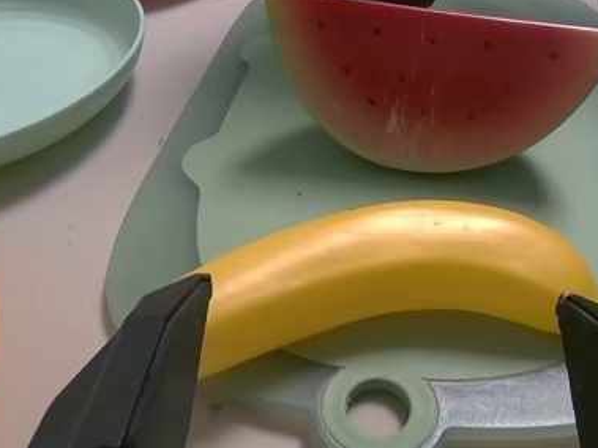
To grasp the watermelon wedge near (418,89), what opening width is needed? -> roughly 6.1 cm
